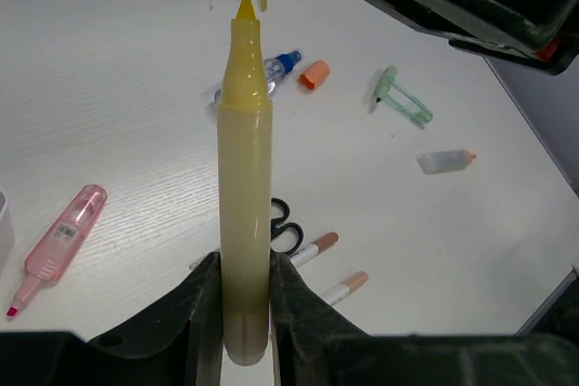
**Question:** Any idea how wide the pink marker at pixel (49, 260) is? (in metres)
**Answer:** 0.026 metres

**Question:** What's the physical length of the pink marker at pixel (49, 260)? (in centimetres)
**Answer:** 11.6 centimetres

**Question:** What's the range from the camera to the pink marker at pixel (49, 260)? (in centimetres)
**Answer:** 30.5 centimetres

